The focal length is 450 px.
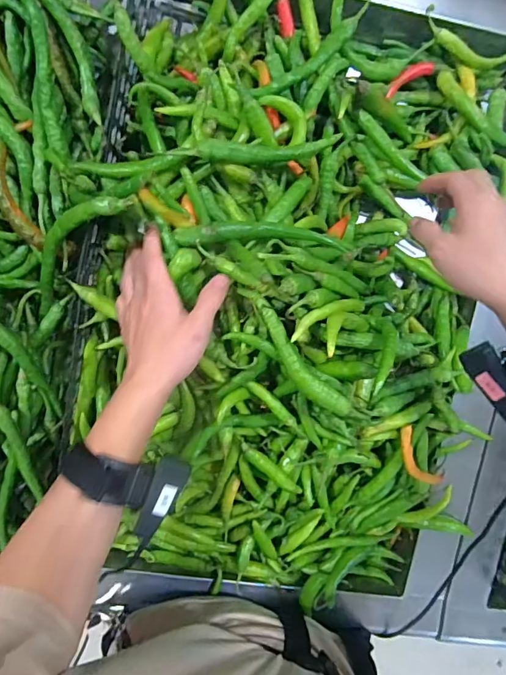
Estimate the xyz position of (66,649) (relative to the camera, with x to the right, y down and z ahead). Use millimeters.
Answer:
(-135, 226, 324)

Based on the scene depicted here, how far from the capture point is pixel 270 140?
461 mm

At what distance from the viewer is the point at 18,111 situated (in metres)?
0.469

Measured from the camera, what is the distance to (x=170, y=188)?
0.467 m

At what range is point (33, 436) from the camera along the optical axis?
1.767 feet

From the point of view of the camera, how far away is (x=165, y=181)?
465 mm

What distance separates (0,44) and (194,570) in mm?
648

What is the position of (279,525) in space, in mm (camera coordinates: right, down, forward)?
(34, 240, 573)

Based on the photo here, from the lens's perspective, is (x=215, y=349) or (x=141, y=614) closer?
(x=215, y=349)

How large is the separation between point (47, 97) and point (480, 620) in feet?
2.832

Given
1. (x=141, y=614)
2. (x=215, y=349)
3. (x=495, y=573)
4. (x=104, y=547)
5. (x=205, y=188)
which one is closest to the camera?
(x=104, y=547)

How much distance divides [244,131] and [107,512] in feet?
1.278

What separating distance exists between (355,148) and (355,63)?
9.9cm

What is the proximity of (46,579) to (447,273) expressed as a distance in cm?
39.1

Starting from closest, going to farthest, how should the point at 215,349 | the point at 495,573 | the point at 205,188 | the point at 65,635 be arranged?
the point at 65,635, the point at 215,349, the point at 205,188, the point at 495,573

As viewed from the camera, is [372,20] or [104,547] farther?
[372,20]

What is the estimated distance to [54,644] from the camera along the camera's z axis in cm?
31.8

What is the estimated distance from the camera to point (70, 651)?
1.078 feet

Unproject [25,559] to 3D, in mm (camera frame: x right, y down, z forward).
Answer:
(-167, 164, 330)

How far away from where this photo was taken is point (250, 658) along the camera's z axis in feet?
1.375

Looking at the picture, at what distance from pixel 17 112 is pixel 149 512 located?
1.393 feet

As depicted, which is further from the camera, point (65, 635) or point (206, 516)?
point (206, 516)

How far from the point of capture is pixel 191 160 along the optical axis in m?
0.464
